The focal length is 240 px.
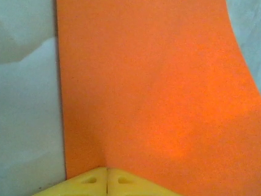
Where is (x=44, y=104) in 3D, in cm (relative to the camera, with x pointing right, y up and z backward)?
(-2.5, -0.2, -6.7)

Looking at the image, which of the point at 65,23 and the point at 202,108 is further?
the point at 202,108

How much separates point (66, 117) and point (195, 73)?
0.229 ft

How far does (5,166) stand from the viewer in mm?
62

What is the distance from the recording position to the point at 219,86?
5.17 inches

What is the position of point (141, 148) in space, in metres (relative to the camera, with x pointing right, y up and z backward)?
(0.004, -0.021, -0.102)

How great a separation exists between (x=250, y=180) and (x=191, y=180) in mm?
40

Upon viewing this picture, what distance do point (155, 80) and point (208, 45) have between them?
0.040 m

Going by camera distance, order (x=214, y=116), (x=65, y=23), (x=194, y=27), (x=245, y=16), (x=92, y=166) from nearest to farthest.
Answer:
1. (x=65, y=23)
2. (x=92, y=166)
3. (x=194, y=27)
4. (x=214, y=116)
5. (x=245, y=16)

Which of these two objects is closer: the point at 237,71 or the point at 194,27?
the point at 194,27

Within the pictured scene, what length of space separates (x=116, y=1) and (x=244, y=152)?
0.382ft

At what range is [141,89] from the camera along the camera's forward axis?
0.095 meters

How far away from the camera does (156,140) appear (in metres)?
0.108

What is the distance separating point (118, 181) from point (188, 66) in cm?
6.2

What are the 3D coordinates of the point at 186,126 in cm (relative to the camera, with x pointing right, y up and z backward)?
(2.7, -1.4, -12.1)

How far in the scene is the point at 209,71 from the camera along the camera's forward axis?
0.411 feet

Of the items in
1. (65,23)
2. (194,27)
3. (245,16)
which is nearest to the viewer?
(65,23)

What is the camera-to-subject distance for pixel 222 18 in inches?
4.94

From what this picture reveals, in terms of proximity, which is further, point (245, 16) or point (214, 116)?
point (245, 16)

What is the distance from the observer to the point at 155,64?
0.319ft

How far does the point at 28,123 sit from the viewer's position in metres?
0.064

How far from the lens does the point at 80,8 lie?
6.6 cm

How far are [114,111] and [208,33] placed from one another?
0.066 metres
